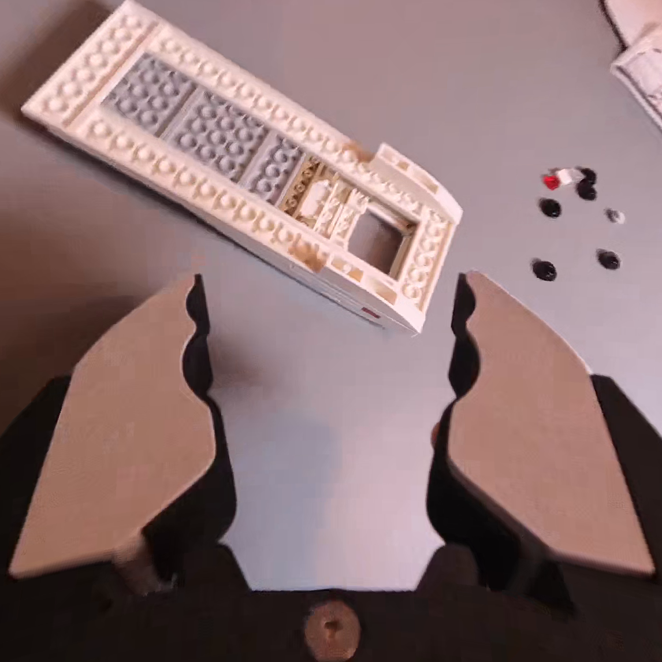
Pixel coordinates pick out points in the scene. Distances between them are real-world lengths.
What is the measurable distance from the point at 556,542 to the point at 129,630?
2.08 inches

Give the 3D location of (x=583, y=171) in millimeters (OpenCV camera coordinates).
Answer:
(146, -93, 263)

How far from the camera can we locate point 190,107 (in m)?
0.176

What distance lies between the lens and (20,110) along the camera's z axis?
16.3cm

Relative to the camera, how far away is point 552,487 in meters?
0.070

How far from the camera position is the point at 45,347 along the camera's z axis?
152mm

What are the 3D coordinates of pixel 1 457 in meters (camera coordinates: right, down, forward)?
(-0.052, 0.019, 0.075)

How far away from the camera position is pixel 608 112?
29.1 centimetres

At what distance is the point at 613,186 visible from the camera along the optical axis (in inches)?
10.81

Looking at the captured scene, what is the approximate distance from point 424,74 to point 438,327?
0.457 feet

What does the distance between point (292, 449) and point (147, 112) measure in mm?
135

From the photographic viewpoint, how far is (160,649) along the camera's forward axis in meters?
0.050

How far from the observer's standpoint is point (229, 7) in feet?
0.673

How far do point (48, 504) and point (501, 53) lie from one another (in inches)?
12.19

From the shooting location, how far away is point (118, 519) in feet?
0.217

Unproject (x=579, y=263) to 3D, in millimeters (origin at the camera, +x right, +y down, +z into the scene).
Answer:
(134, -38, 249)
